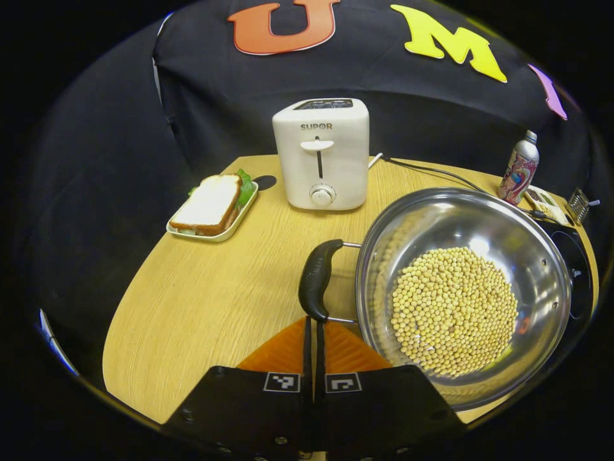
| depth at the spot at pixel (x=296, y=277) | 222 mm |
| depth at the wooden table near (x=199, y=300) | 209 mm |
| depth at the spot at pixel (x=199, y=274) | 239 mm |
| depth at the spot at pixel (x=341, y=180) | 247 mm |
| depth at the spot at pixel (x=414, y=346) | 143 mm |
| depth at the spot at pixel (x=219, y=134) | 509 mm |
